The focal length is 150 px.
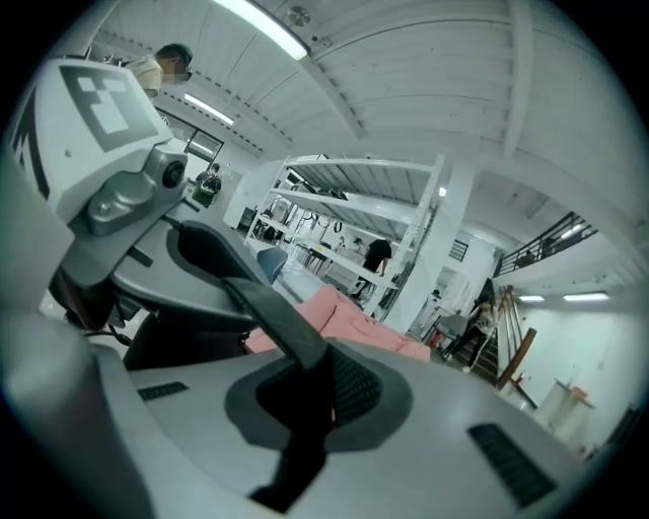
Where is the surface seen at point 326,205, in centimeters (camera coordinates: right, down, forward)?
(0.2, -58.2, 153.8)

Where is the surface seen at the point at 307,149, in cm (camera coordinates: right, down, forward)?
(-37.2, -230.2, 273.4)

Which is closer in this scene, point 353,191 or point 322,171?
point 322,171

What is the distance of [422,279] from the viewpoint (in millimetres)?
1138

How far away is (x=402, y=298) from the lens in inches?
47.43

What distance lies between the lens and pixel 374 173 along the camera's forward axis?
1.26 metres

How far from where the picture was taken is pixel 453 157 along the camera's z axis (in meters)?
1.23

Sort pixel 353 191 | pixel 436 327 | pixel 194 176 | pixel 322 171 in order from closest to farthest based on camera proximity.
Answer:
pixel 322 171, pixel 353 191, pixel 436 327, pixel 194 176

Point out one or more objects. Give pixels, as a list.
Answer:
- black strap (305,468)

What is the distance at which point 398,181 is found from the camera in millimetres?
1201

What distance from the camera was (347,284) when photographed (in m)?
2.13

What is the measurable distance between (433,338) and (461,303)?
3.015ft

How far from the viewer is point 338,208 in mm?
1448

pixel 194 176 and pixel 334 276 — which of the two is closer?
pixel 334 276

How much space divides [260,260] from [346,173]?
130.9cm

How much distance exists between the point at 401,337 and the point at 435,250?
84.8cm

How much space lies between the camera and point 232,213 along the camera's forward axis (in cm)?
417.8

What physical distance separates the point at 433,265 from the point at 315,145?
9.657 ft
